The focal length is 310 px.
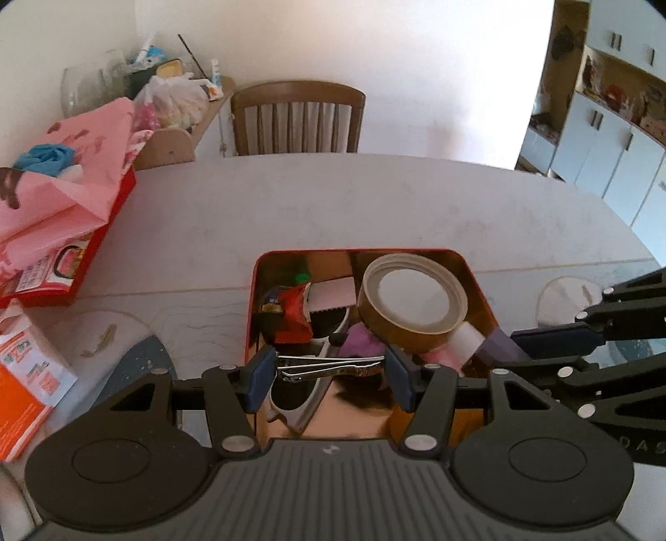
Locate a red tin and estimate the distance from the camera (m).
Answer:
(358, 250), 0.261 m

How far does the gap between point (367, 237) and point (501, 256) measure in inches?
7.14

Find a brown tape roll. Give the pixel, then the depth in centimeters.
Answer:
(411, 308), 20.1 centimeters

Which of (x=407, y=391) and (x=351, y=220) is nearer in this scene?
(x=407, y=391)

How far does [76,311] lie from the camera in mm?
264

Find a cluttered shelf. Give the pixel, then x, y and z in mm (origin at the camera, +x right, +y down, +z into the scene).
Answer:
(175, 108), at (-310, -340, 504)

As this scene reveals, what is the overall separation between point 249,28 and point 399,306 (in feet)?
3.490

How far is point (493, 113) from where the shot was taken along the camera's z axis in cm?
108.0

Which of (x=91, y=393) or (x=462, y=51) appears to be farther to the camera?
(x=462, y=51)

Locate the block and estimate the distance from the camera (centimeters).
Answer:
(500, 350), 14.2 centimeters

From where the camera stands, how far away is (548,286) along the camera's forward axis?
0.331m

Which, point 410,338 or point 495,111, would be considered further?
point 495,111

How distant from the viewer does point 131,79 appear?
0.536 m

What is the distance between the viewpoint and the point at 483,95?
1.018 meters

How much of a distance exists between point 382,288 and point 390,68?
1.070 m

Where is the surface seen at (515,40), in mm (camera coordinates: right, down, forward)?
(761, -970, 815)

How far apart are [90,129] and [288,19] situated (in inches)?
31.49

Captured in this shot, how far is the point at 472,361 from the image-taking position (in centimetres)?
21.0

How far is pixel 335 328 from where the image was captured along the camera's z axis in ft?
0.774

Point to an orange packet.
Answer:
(26, 375)

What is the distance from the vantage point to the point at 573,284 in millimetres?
338

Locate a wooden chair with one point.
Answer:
[296,117]

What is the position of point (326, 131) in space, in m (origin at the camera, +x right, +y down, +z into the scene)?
(-0.013, -0.522, 1.027)
